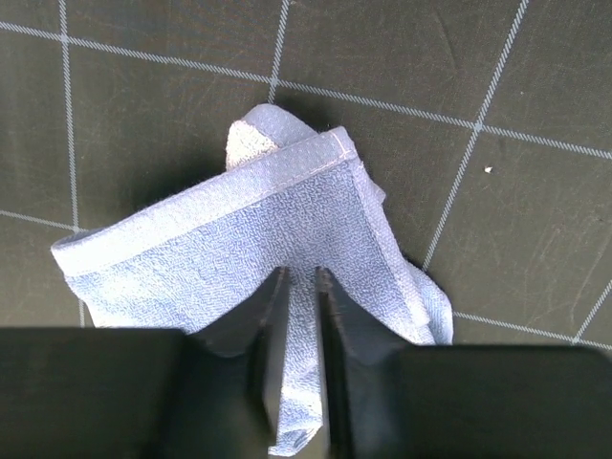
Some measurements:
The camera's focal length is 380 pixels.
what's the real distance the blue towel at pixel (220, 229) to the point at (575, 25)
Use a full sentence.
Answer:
A string stretched from the blue towel at pixel (220, 229) to the point at (575, 25) would measure 18.0 cm.
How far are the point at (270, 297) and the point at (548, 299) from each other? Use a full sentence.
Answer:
As the crow flies, the point at (270, 297) to the point at (548, 299) is 19.3 cm.
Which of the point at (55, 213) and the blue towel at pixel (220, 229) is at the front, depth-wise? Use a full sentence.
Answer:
Between the point at (55, 213) and the blue towel at pixel (220, 229), the one that comes first in depth is the blue towel at pixel (220, 229).
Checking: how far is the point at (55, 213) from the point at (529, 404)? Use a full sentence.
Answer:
The Euclidean distance from the point at (55, 213) to the point at (529, 404) measures 26.5 cm.
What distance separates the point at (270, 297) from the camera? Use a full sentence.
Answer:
The scene depth at the point at (270, 297) is 10.4 cm.
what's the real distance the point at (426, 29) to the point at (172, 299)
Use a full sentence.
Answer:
The point at (426, 29) and the point at (172, 299) are 17.4 cm apart.
